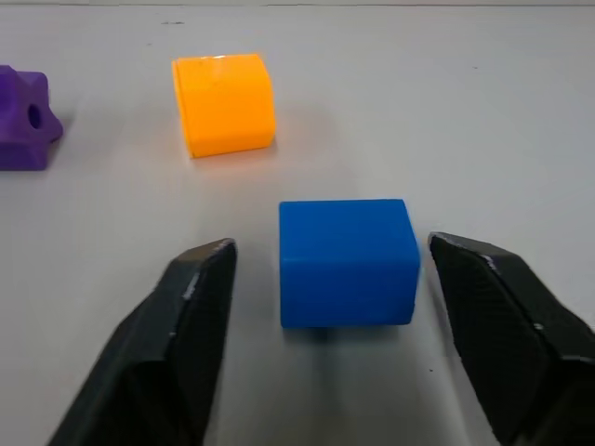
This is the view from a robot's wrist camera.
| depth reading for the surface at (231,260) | 98mm |
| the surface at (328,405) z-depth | 82mm |
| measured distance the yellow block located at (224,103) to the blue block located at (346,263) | 77mm |
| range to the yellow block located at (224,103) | 126mm |
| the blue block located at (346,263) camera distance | 80mm |
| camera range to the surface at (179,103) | 123mm |
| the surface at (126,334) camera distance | 63mm |
